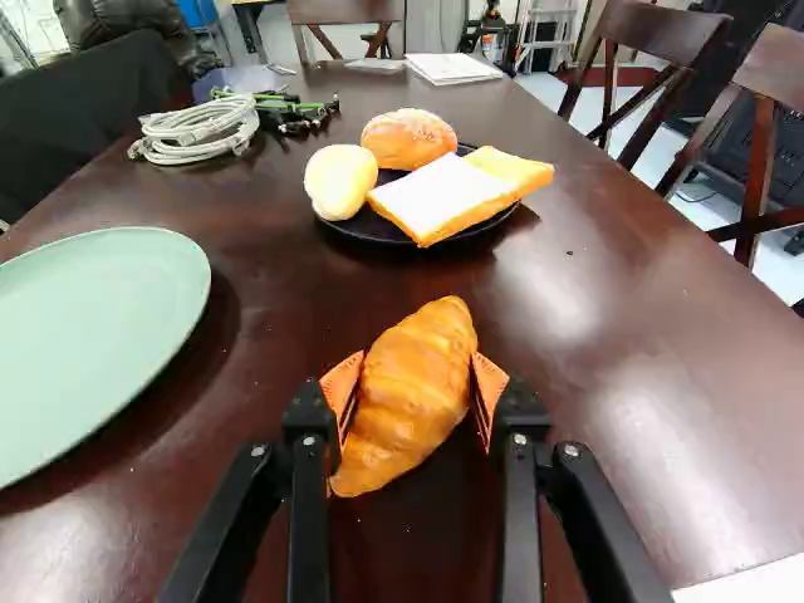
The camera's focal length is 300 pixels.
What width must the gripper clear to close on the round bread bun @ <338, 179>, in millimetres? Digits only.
73
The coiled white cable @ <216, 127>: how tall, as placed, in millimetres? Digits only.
42
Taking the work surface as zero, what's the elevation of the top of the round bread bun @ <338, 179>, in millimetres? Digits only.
57
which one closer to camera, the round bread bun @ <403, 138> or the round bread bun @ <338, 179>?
round bread bun @ <338, 179>
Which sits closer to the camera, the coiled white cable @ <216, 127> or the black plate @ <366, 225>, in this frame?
black plate
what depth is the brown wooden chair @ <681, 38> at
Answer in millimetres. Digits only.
545
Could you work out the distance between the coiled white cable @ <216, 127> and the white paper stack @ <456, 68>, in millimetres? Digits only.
612
